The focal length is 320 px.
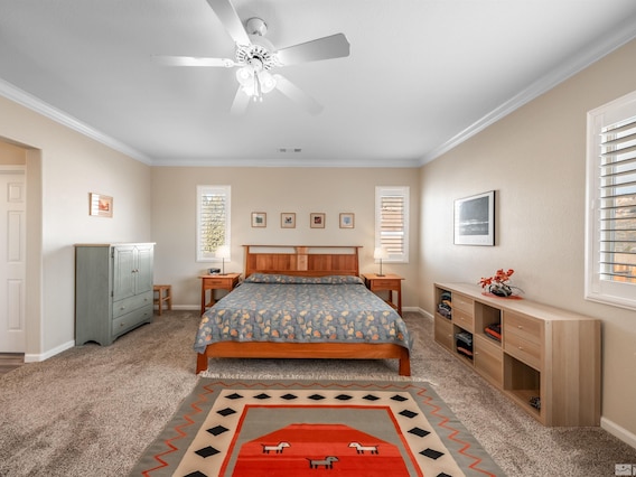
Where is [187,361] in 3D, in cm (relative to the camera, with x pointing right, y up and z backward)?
(-147, -137, -348)

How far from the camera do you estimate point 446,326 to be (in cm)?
399

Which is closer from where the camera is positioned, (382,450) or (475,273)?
(382,450)

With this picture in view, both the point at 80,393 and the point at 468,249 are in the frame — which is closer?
the point at 80,393

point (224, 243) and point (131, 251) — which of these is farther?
point (224, 243)

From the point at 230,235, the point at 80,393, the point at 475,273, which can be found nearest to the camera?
the point at 80,393

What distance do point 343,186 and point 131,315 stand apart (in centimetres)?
405

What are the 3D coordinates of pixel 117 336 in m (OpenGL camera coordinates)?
(-2.68, -1.30, -4.08)

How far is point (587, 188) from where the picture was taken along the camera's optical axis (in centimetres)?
254

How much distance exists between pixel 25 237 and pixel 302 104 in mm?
3587

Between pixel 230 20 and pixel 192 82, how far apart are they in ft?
4.65

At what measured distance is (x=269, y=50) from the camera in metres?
2.08

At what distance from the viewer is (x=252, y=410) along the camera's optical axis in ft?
8.22

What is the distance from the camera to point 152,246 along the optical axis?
16.6ft

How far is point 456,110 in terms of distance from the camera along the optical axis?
3670 mm

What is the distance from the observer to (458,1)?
78.4 inches

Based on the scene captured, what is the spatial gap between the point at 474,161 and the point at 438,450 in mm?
3400

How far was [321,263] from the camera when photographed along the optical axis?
5851 mm

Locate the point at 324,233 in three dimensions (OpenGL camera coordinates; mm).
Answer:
(98, 93, -5923)

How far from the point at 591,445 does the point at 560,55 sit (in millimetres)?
2842

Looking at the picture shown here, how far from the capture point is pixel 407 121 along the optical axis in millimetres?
4000

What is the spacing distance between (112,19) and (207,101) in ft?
4.18

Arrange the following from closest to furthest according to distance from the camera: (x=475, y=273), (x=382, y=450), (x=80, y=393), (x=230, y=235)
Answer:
1. (x=382, y=450)
2. (x=80, y=393)
3. (x=475, y=273)
4. (x=230, y=235)
